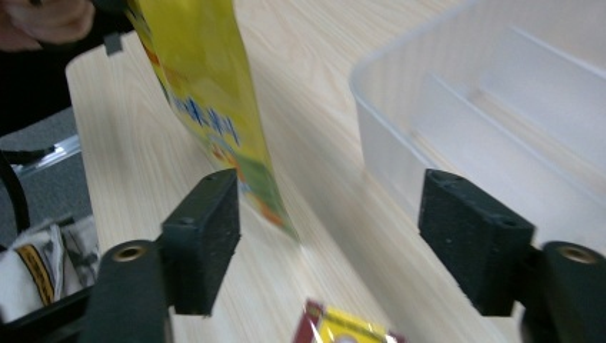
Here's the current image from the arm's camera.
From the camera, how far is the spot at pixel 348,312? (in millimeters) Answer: 196 mm or so.
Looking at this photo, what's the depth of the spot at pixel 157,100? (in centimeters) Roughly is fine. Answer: It's 33 cm away.
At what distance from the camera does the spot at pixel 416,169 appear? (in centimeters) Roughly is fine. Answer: Close to 15 cm.
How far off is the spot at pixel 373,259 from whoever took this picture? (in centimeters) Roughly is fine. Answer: Around 21 cm.
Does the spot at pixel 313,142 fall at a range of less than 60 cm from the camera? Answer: yes
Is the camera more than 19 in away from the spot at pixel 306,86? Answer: no
